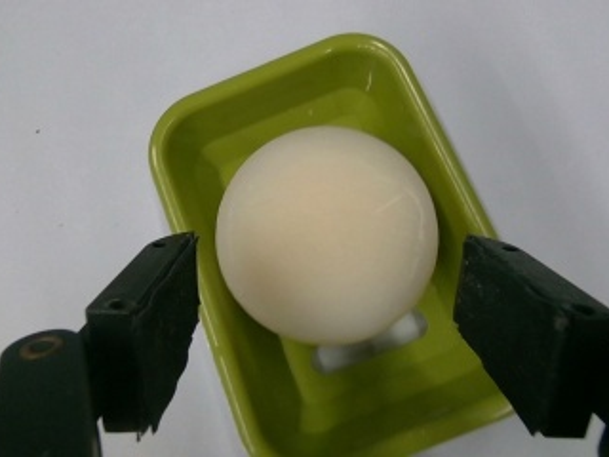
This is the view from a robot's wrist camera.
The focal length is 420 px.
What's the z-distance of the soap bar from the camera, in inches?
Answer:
4
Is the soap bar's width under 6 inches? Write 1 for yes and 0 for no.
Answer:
1
